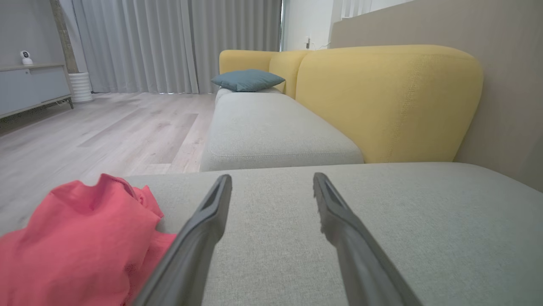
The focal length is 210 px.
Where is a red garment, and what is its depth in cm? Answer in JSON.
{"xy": [79, 259], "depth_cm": 15.4}
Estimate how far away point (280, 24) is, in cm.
325.6
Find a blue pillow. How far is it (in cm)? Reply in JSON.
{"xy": [253, 80], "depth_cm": 165.6}
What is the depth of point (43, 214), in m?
0.183
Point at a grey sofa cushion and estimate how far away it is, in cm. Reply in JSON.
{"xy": [268, 134], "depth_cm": 73.5}
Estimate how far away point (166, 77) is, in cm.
329.9
